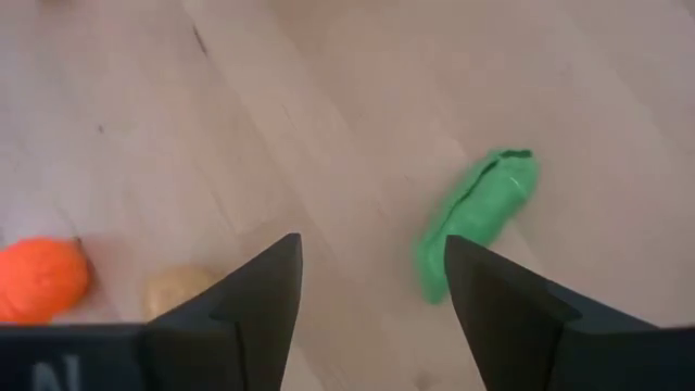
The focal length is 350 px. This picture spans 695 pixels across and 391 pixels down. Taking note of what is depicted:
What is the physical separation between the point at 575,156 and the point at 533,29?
3.10 inches

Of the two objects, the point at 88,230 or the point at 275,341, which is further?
the point at 88,230

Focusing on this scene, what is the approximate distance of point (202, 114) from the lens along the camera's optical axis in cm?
23.5

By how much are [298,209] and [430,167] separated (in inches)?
3.31

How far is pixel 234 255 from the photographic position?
0.733ft

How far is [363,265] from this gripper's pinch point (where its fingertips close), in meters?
0.102

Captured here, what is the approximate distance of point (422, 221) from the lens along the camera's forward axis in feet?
0.674

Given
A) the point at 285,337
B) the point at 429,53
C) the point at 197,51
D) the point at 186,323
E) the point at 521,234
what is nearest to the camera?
the point at 186,323

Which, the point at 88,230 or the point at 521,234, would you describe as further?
the point at 88,230

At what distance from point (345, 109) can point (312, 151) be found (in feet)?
0.111

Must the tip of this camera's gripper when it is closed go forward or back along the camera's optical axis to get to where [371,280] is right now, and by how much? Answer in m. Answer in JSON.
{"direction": "forward", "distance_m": 0.098}

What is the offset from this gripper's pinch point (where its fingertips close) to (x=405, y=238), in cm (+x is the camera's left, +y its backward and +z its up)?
(-2.4, -9.7, -0.8)

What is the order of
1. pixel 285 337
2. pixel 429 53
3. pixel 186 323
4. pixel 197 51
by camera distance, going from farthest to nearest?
pixel 197 51 → pixel 429 53 → pixel 285 337 → pixel 186 323

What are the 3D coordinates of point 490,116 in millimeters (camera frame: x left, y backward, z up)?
(-84, -205, 45)

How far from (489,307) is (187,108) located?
8.85 inches

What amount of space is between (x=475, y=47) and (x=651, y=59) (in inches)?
3.70

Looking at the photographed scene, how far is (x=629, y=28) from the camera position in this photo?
19.7 cm

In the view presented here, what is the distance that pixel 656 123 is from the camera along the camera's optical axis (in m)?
0.190

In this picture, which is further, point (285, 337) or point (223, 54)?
point (223, 54)

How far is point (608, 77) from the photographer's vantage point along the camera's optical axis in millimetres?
196

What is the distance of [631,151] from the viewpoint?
0.190 m

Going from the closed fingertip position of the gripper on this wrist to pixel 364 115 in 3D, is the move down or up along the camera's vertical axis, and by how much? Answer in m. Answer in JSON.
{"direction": "up", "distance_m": 0.067}

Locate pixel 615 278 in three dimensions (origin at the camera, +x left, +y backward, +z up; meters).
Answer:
(-0.142, -0.185, -0.045)

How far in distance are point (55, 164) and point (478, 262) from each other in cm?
28.6

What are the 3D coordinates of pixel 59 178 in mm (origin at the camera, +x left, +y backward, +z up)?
(201, -244, 10)

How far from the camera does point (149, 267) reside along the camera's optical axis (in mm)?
233

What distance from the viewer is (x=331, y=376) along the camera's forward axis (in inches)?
8.06
